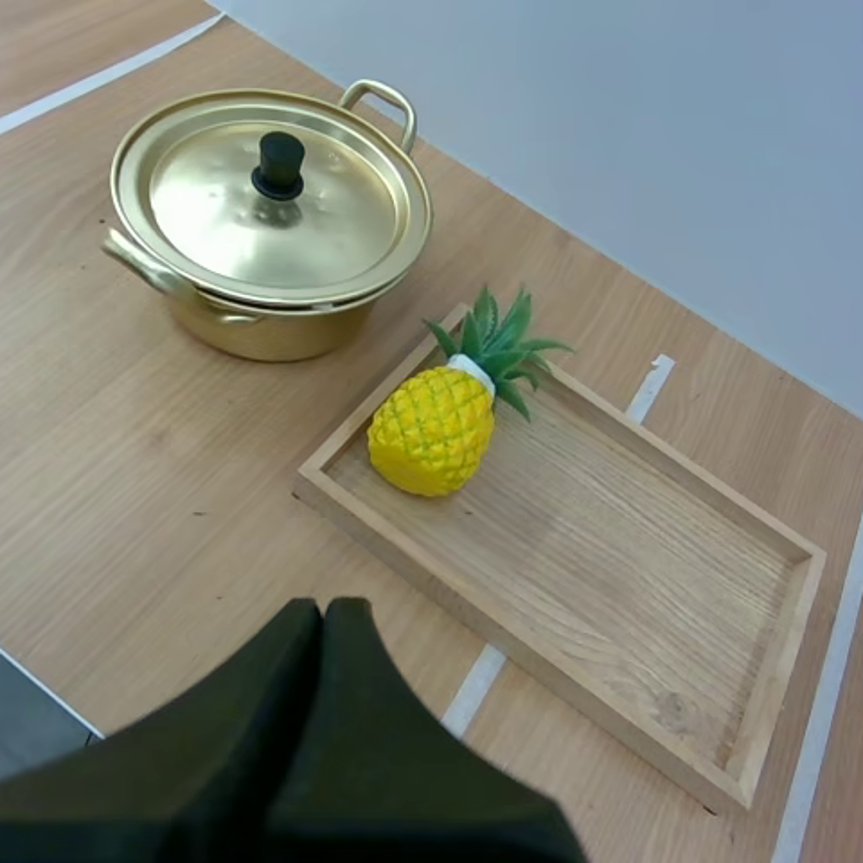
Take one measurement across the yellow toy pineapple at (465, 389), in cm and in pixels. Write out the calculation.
True span ≈ 12.9 cm
Endpoints: (406, 492), (523, 290)
Span in pixels = sqrt((523 - 406)^2 + (492 - 290)^2) = 233 px
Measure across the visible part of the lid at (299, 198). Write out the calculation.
True span ≈ 16.8 cm
Endpoints: (114, 198), (428, 198)
Span in pixels = 428 - 114 = 314 px
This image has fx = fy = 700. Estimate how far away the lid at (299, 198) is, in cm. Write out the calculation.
Depth = focal length * true span / span in pixels = 700 * 16.8 / 314 = 37.5 cm
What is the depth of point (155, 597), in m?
0.326
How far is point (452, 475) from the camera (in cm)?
33.7
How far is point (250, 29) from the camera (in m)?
0.572
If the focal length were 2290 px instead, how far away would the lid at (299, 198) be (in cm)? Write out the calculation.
Depth = focal length * true span / span in pixels = 2290 * 16.8 / 314 = 122.5 cm
